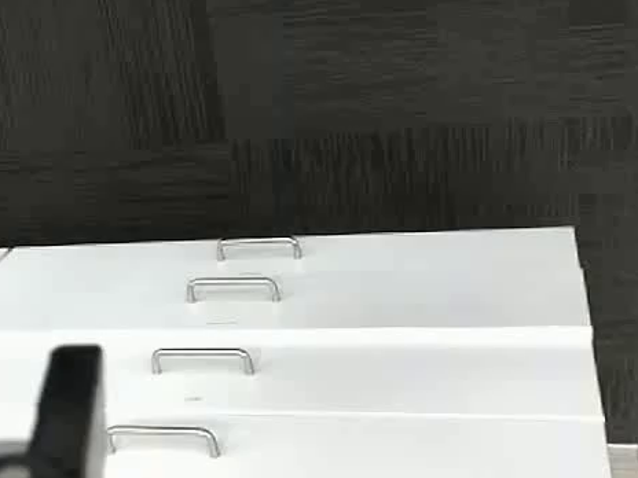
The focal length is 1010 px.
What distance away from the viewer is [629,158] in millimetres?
1401

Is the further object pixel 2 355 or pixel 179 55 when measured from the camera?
pixel 179 55

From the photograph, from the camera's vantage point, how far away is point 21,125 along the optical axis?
1515 mm

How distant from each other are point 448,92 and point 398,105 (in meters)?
0.069

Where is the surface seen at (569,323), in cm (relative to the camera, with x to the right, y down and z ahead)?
(25.6, 8.9, 108.4)

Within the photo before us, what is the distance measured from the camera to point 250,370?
1.049 m

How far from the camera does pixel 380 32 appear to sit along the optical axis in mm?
1377

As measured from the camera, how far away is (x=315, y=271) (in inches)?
50.26

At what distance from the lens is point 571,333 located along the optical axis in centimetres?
106.5

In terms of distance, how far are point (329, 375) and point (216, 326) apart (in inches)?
7.24

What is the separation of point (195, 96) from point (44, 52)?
0.773 feet

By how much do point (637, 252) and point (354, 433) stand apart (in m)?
0.683

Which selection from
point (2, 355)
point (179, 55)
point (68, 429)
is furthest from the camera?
point (179, 55)

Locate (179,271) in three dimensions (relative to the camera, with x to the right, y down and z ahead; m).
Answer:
(-0.186, 0.043, 1.323)

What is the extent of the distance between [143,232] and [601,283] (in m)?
0.676

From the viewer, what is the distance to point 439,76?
4.561 feet

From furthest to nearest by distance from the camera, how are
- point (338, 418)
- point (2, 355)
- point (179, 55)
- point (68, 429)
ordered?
point (179, 55), point (2, 355), point (338, 418), point (68, 429)

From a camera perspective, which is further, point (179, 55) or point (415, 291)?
point (179, 55)

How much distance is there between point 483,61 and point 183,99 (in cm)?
41.8

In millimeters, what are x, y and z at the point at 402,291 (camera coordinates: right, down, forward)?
(94, 62, 1194)

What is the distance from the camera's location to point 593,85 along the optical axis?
53.83 inches

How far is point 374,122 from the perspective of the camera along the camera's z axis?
143.0 cm

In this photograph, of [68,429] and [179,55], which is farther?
[179,55]
